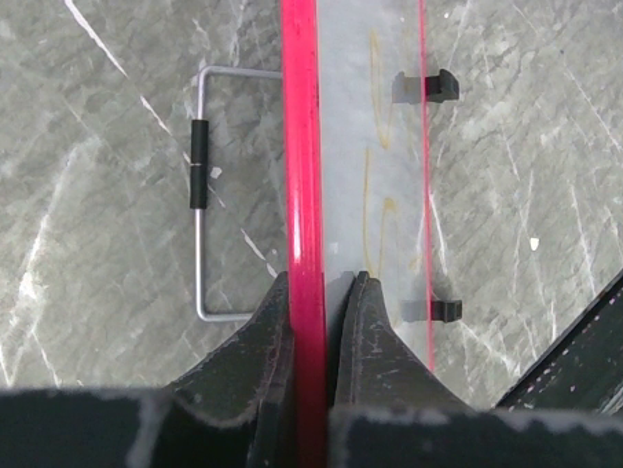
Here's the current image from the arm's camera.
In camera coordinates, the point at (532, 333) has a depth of 443 millimetres.
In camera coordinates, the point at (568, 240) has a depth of 453 millimetres.
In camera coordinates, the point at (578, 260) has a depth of 457 millimetres.
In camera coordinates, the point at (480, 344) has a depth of 429 millimetres.
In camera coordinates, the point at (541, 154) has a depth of 445 millimetres.
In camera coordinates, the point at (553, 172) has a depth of 449 millimetres.
